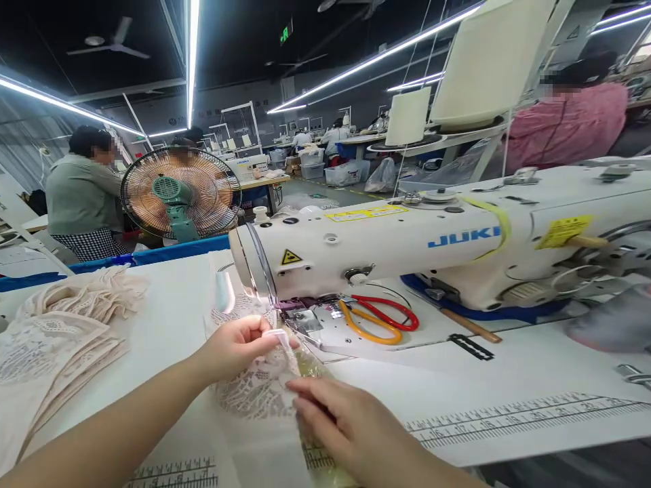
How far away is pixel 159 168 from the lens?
0.77 meters

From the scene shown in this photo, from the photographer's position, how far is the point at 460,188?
33.8cm

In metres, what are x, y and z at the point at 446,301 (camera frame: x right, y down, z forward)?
(0.169, 0.118, 0.427)

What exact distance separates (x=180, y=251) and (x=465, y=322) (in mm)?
703

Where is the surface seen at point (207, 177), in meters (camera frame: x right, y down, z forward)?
(-0.475, -0.378, 0.790)

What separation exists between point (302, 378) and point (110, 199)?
58.06 inches

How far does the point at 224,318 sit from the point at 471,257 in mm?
351

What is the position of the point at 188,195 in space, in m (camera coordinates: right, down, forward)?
(-0.566, -0.285, 0.783)

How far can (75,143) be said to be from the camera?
2.329 feet

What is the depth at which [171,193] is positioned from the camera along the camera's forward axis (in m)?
0.57

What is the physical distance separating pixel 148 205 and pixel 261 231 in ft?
2.70

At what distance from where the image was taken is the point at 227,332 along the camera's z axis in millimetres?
223

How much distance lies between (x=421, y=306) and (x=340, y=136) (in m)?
4.75

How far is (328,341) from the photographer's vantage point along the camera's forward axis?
34.8cm

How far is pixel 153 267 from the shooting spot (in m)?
0.49

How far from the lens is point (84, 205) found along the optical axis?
77.2 cm

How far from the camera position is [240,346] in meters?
0.22
